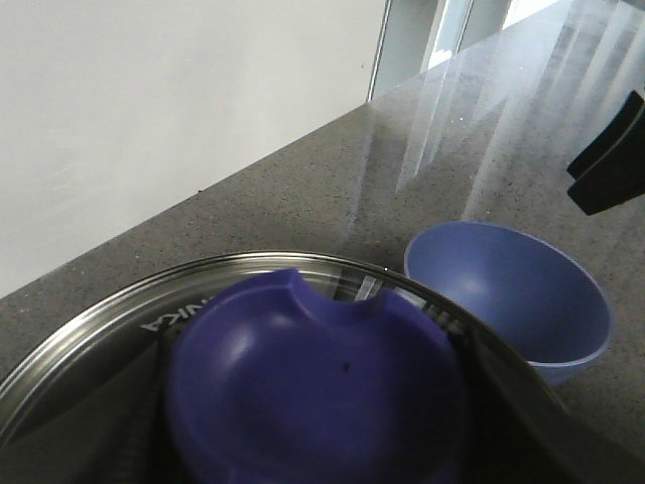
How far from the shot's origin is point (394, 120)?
2.413ft

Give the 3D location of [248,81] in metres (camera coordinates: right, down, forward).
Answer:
(-0.077, -0.145, 0.512)

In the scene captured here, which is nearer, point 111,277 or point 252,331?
point 252,331

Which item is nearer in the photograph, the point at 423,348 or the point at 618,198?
the point at 423,348

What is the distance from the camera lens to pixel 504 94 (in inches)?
35.01

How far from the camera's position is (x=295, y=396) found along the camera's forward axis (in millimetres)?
93

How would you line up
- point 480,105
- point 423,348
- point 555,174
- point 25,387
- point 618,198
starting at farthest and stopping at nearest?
point 480,105
point 555,174
point 618,198
point 25,387
point 423,348

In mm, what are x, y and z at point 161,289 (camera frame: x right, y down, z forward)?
(-55, 23, 170)

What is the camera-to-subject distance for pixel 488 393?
8.7cm

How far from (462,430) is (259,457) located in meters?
0.036

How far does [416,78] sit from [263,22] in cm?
46.6

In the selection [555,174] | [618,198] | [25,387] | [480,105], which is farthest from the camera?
[480,105]

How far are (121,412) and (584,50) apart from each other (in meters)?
1.380

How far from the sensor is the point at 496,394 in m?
0.083

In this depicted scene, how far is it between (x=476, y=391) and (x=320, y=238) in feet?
1.297

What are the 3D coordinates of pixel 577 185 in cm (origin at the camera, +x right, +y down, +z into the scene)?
(16.0, -2.3, 31.4)

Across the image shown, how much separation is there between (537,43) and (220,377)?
4.312 ft

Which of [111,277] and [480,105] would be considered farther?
[480,105]

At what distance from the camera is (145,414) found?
79 millimetres

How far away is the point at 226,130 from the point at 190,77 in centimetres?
8.4

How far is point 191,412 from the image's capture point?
8.5 cm

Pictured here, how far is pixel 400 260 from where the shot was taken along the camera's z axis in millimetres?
474

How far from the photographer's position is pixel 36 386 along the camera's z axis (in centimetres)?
14.5
